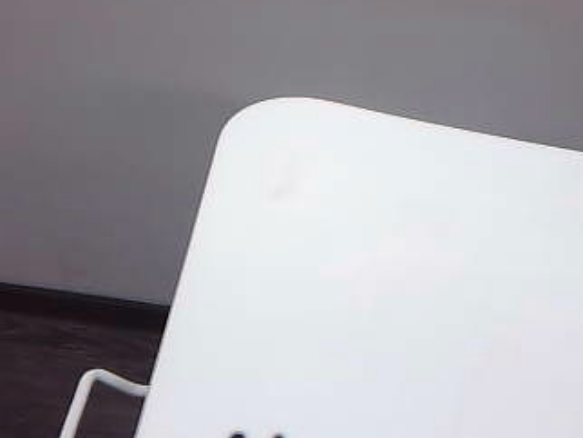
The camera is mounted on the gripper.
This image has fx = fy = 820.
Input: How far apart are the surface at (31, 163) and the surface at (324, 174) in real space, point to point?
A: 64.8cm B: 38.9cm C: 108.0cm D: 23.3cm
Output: A
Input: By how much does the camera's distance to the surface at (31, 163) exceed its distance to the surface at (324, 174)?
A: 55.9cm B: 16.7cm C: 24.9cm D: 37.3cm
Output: A
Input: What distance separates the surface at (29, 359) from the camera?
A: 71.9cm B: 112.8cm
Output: B
